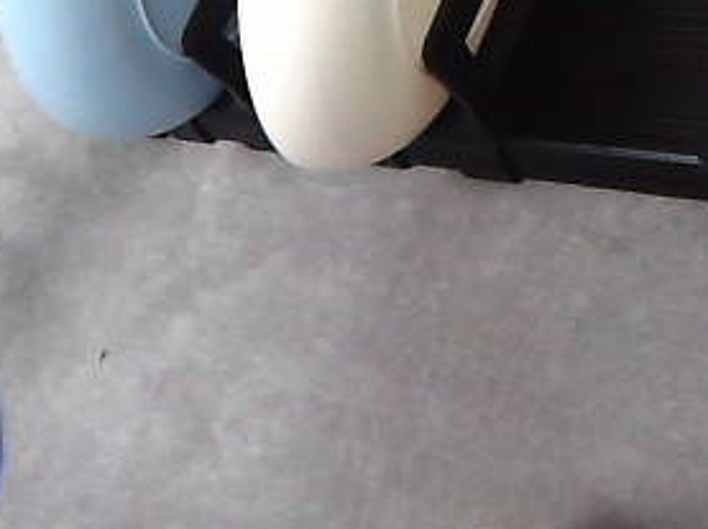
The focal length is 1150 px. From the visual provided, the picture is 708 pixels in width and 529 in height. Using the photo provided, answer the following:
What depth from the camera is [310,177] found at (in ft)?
1.58

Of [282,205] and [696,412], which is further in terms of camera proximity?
[282,205]

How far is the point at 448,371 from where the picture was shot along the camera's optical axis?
400 mm

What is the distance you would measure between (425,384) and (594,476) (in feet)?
0.24

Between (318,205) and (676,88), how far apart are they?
6.03 inches

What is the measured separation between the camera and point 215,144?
52.5cm

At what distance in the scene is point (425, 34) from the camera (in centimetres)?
36.3

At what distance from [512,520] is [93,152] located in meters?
0.31

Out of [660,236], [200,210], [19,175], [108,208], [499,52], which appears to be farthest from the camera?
[19,175]

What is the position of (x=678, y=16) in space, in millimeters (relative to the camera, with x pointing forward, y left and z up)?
(403, -116, 88)

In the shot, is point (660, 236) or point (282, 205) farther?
point (282, 205)

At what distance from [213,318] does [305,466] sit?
88mm

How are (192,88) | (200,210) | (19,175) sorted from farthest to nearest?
1. (19,175)
2. (200,210)
3. (192,88)

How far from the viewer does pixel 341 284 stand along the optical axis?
445mm

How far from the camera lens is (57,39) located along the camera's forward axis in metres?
0.41

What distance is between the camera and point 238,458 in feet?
1.43

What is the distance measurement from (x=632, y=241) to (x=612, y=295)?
0.02 metres

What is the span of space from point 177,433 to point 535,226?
0.17 metres

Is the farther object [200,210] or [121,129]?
[200,210]

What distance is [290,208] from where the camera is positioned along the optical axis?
47.9cm

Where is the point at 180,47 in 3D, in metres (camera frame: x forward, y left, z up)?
(0.447, 0.068, 0.085)

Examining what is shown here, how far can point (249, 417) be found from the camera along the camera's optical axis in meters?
0.44

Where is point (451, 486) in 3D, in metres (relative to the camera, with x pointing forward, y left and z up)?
(0.381, -0.032, -0.073)
